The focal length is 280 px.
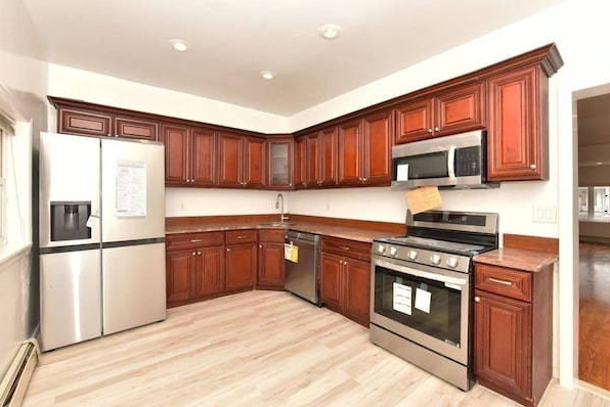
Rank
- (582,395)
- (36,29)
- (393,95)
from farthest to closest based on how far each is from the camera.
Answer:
(393,95)
(36,29)
(582,395)

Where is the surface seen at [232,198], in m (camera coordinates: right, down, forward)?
(-1.12, -0.08, 4.35)

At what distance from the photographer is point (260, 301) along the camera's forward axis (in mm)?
3547

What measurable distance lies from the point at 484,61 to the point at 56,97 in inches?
159

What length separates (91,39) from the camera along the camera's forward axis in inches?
97.7

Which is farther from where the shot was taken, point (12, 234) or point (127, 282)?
point (127, 282)

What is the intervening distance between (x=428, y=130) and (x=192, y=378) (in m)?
2.78

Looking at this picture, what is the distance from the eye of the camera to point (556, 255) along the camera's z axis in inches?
80.3

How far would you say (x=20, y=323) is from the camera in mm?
2041

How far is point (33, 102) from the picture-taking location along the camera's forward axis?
2332 mm

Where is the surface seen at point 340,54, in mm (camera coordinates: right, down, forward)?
(348, -1483, 2780)

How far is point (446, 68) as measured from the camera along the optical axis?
2.73m

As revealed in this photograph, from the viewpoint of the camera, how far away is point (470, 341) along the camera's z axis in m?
1.98

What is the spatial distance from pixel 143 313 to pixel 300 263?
176 cm

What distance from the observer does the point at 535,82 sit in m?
1.93

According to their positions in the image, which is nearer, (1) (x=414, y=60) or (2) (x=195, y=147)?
(1) (x=414, y=60)

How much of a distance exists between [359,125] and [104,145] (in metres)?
2.60

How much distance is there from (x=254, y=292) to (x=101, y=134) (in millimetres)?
2619

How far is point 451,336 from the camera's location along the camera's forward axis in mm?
2043

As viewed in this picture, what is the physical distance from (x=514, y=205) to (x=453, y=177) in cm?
51

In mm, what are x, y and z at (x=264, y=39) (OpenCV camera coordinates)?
(-364, -1470, 2486)

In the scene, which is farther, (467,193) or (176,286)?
(176,286)

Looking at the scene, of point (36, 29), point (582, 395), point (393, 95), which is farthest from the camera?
point (393, 95)
